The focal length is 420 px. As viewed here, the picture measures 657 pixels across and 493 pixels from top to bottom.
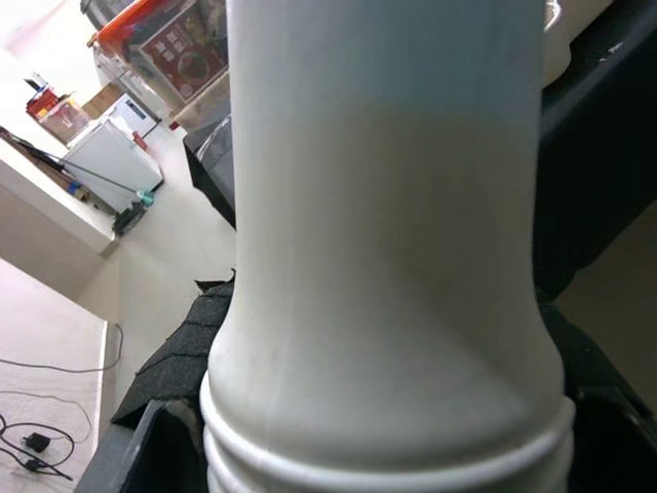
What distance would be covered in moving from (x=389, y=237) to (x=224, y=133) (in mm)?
684

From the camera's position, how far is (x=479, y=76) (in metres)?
0.053

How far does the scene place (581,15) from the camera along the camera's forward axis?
0.276 meters

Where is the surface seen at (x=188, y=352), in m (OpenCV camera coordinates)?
(-0.024, 0.018, 0.070)

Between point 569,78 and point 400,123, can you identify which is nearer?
point 400,123

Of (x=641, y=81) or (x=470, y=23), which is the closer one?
(x=470, y=23)

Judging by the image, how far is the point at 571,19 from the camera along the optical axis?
272 millimetres

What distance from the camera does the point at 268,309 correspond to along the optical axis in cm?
6.1

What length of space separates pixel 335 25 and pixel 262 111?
1.5cm

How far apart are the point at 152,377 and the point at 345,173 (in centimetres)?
4.5

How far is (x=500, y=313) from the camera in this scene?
6.0 cm

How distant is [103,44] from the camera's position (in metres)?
1.152

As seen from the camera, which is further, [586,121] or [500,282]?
[586,121]

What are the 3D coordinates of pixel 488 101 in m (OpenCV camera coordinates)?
(0.020, -0.019, 0.054)

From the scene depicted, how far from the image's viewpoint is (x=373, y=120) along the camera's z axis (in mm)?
52

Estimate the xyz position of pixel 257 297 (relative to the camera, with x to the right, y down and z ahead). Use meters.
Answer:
(-0.011, 0.008, 0.062)

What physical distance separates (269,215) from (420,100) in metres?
0.025

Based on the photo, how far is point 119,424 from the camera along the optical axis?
0.061 metres

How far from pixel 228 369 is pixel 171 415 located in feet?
0.036

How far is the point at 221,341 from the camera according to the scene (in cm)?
6.6
